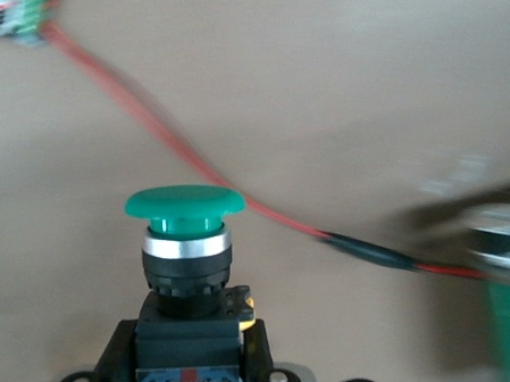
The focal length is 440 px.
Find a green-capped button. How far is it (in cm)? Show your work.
Pixel: (189, 212)
Edge pixels: (126, 212), (237, 212)
Size in pixels = 237 - 126 = 111 px
Actual size ≈ 3.5 cm
Distance from the camera = focal length × actual size / size in pixels = 440 × 3.5 / 111 = 13.9 cm
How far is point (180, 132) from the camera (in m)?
0.24
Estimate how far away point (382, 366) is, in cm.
27.8
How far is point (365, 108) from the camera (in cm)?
24.1
